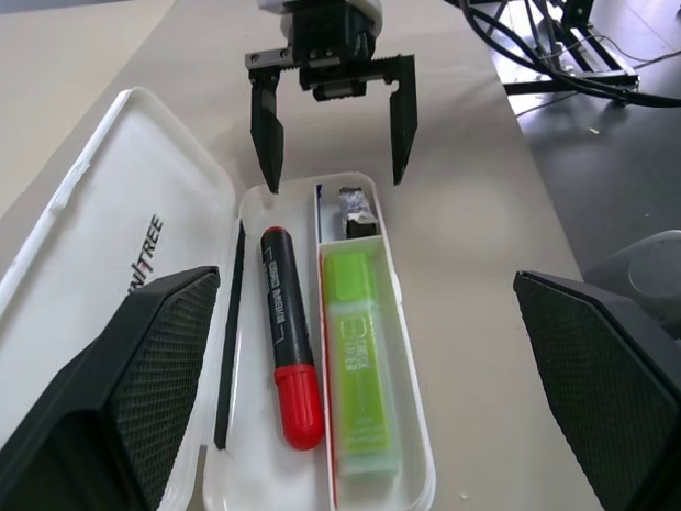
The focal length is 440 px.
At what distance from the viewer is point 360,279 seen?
0.752ft

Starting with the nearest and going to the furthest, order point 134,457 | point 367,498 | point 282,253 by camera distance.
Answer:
point 134,457 < point 367,498 < point 282,253

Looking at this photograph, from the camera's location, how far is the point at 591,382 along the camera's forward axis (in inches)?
2.86

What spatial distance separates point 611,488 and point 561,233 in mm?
199

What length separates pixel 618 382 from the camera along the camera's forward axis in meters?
0.066

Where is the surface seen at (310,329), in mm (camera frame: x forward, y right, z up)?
(219, -15, -37)

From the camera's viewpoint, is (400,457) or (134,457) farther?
(400,457)

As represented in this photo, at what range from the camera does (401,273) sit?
23.5 centimetres

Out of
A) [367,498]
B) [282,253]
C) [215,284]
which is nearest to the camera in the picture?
[215,284]

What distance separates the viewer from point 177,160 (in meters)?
0.238

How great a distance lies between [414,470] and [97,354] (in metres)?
0.138

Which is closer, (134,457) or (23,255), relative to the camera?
(134,457)

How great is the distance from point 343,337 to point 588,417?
14.0cm

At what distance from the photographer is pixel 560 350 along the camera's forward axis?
83 mm

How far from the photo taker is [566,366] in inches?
3.17

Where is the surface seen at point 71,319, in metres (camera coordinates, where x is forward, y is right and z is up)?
(0.147, -0.092, -0.022)

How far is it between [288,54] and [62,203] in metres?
0.154

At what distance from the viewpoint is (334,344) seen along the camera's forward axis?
0.675ft

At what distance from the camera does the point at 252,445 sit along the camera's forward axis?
0.594 feet

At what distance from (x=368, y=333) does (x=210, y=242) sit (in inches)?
4.20

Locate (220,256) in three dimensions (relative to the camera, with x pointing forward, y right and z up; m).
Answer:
(0.253, -0.070, -0.001)

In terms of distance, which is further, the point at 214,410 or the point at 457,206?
the point at 457,206

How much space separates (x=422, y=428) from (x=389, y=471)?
0.021 m
